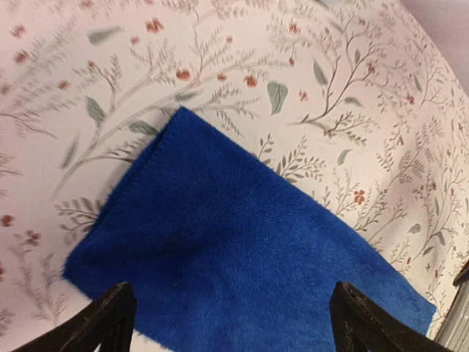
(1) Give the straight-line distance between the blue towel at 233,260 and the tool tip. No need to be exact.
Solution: roughly 6 cm
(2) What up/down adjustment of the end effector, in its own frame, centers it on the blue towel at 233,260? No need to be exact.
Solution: 3 cm down
